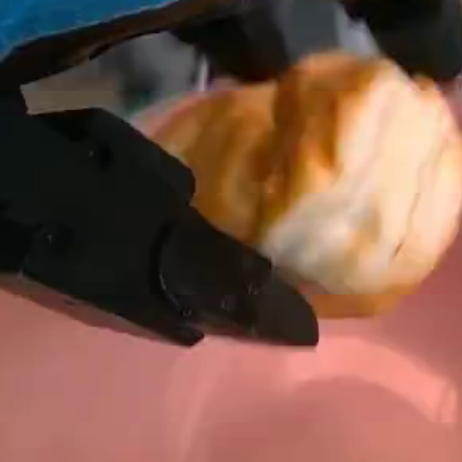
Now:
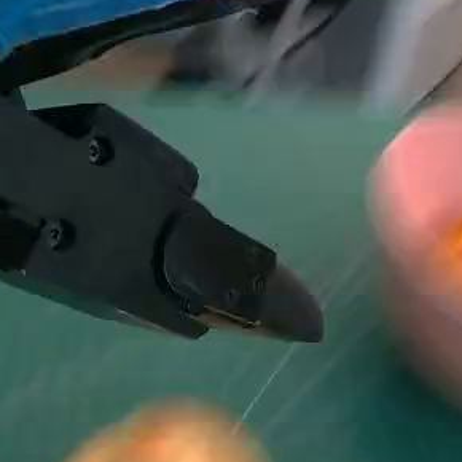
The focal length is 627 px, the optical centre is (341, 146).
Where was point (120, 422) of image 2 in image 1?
out of view
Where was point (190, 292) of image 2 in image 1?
on the gripper
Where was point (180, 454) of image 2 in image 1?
out of view
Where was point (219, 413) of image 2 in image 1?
out of view
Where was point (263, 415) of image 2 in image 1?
out of view
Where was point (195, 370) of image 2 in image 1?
out of view
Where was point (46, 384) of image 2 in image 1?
out of view
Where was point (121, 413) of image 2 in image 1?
out of view
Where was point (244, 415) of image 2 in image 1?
out of view
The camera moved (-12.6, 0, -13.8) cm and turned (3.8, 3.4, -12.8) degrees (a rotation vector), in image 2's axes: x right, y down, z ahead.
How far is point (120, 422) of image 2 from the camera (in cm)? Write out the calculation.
Match in image 1: out of view, so can't triangulate
Depth ≈ 27.6 cm
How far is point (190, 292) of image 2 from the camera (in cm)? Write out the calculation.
Match in image 1: it moves with the camera, so can't triangulate
Depth ≈ 9.3 cm
